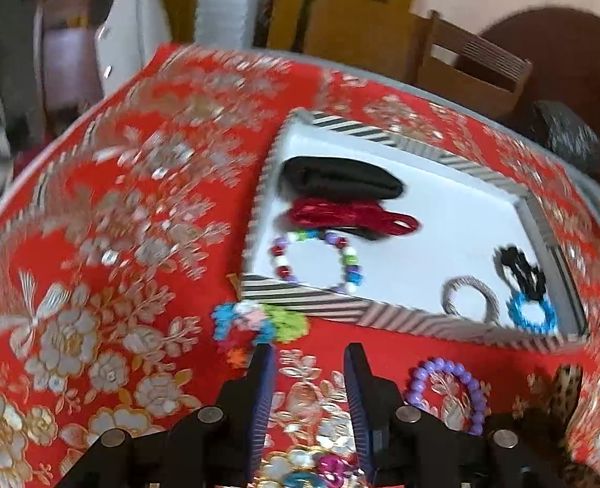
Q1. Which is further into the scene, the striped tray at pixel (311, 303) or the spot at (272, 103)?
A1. The spot at (272, 103) sits farther back.

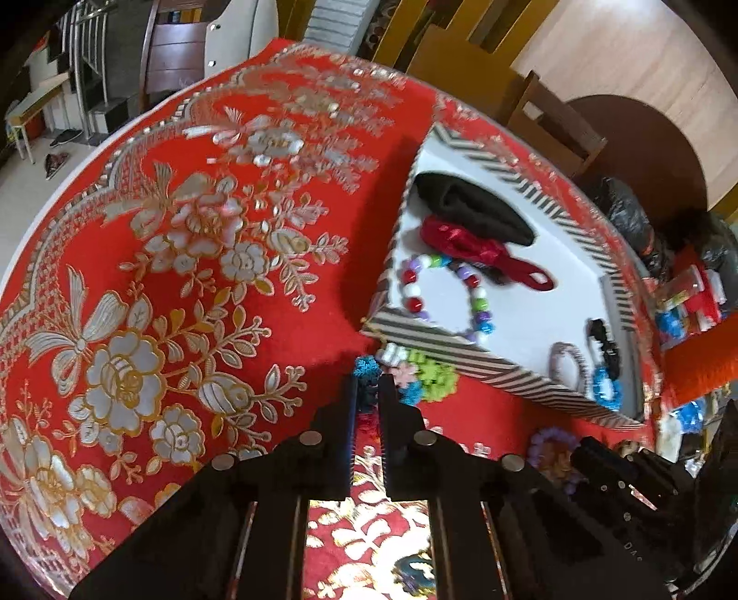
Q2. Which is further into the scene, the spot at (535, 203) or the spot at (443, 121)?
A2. The spot at (443, 121) sits farther back.

